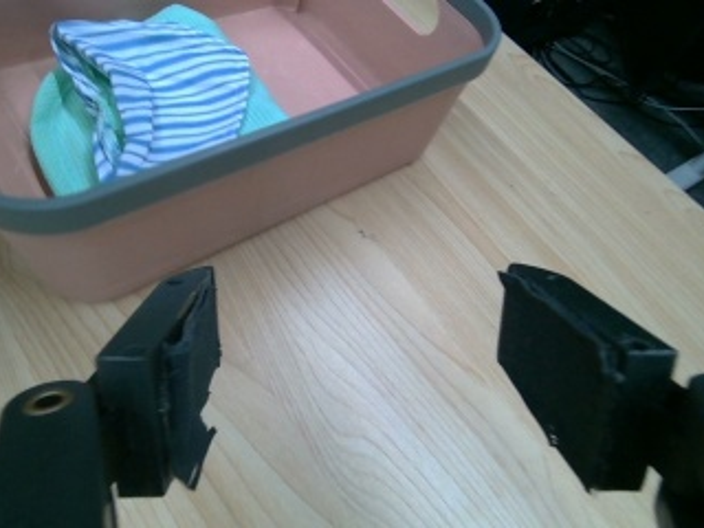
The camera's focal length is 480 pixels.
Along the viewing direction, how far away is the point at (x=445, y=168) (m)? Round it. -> 0.33 m
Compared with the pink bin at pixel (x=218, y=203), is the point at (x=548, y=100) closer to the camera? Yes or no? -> no
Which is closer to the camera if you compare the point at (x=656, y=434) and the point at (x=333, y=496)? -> the point at (x=656, y=434)
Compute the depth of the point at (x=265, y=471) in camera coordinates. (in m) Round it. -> 0.21 m
